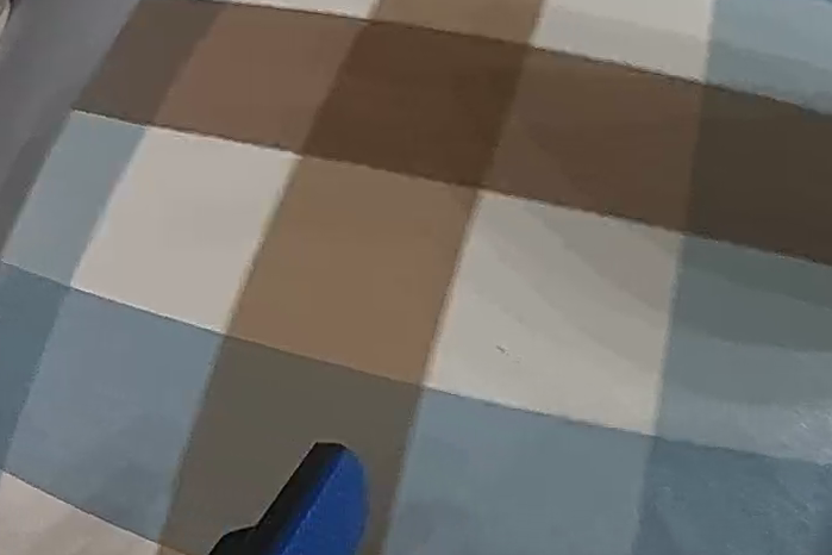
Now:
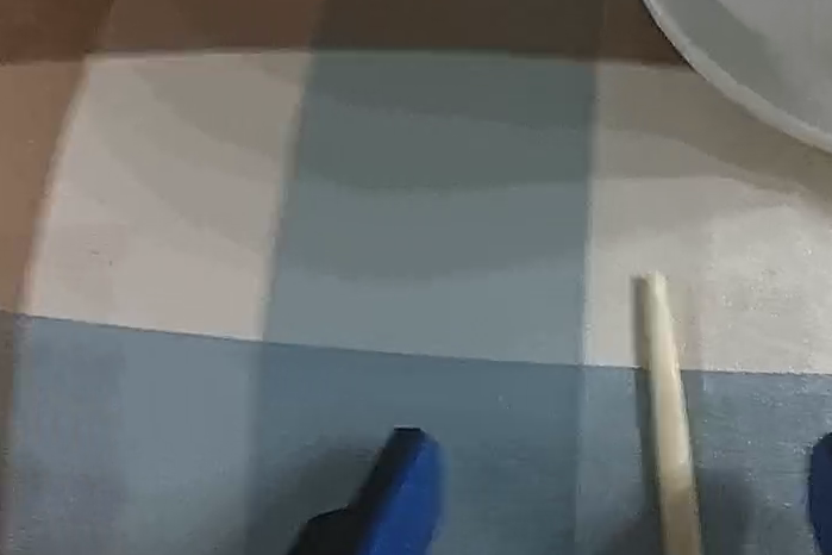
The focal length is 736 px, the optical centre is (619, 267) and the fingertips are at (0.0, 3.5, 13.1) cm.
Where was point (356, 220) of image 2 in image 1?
[721, 362]
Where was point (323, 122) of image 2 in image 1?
[693, 288]
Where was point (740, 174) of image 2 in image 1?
out of view
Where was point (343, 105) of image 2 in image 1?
[709, 279]
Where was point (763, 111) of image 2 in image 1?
out of view
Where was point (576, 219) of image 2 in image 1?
out of view
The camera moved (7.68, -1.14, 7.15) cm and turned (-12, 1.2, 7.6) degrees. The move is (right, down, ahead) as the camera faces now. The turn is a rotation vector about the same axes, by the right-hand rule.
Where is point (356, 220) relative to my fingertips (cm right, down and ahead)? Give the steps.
In image 1: (721, 362)
Lens distortion: small
Corrected for the turn = (721, 362) rotated by (12, -1.2, -7.6) degrees = (706, 194)
Disparity in x = 706 - 356 = 350 px
Pixels from centre = 706 - 619 = 87 px
Depth = (focal length * move right - pixels from centre * move ahead) / disparity = (736 * 7.68 - 87 * 7.15) / 350 = (5652.48 - 622.05) / 350 = 5030.43 / 350 = 14.4 cm
Right of the camera ~ -5.4 cm
Down from the camera ~ -1.0 cm
Offset = (right, down, depth) - fingertips = (-5.4, -1.0, 14.4) - (0.0, 3.5, 13.1) = (-5.4, -4.5, 1.3) cm
Is that point where the fingertips would close? no
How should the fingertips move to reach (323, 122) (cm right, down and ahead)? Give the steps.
In image 1: (693, 288)
Lens distortion: large, but it has little effect on this depth
Corrected for the turn = (693, 288) rotated by (12, -1.2, -7.6) degrees = (670, 124)
Disparity in x = 670 - 323 = 347 px
Pixels from centre = 670 - 619 = 51 px
Depth = (focal length * move right - pixels from centre * move ahead) / disparity = (736 * 7.68 - 51 * 7.15) / 347 = (5652.48 - 364.65) / 347 = 5287.83 / 347 = 15.2 cm
Right of the camera ~ -6.6 cm
Down from the camera ~ -3.2 cm
Offset = (right, down, depth) - fingertips = (-6.6, -3.2, 15.2) - (0.0, 3.5, 13.1) = (-6.6, -6.7, 2.1) cm
Is that point where the fingertips would close? no
